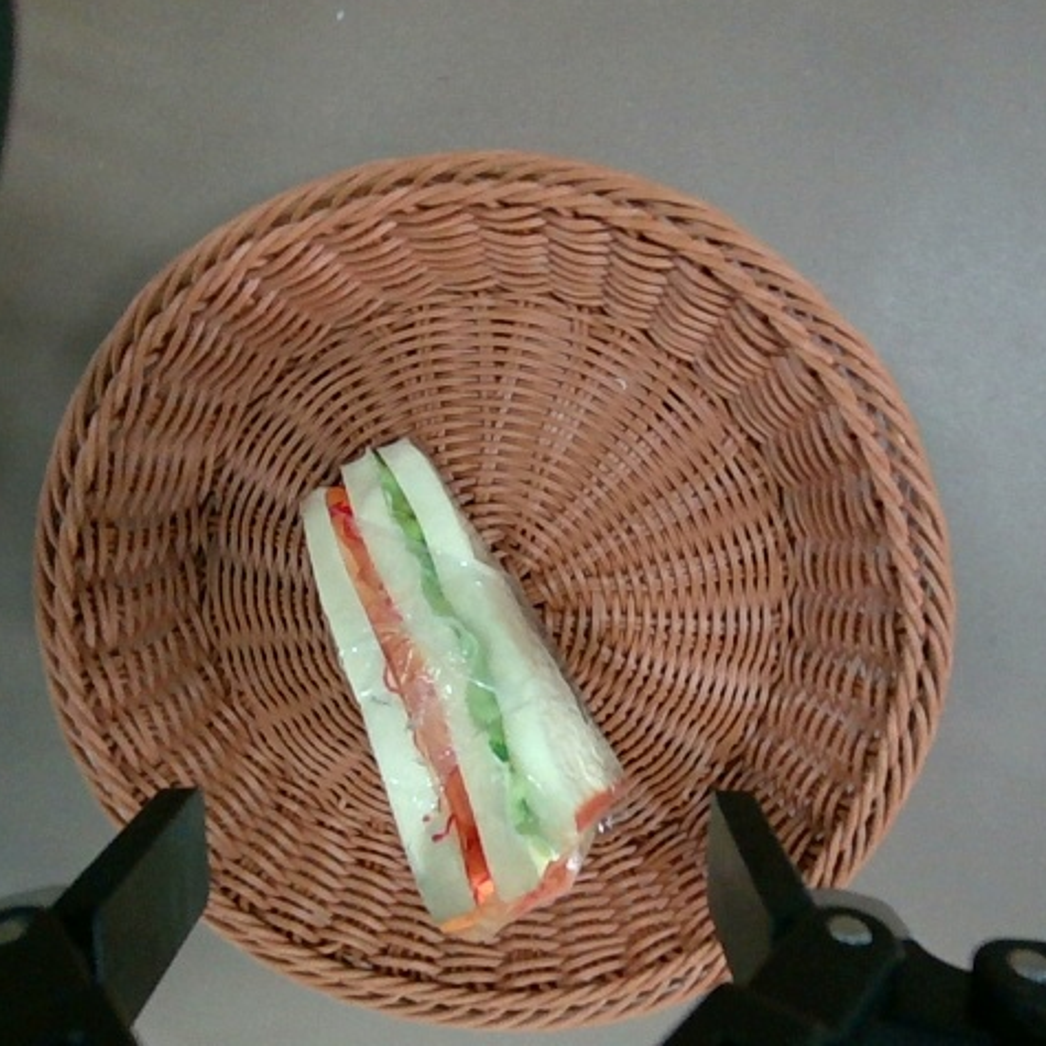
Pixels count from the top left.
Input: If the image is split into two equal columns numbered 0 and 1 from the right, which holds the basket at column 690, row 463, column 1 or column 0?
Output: column 0
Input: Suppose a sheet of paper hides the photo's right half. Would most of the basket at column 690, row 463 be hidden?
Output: yes
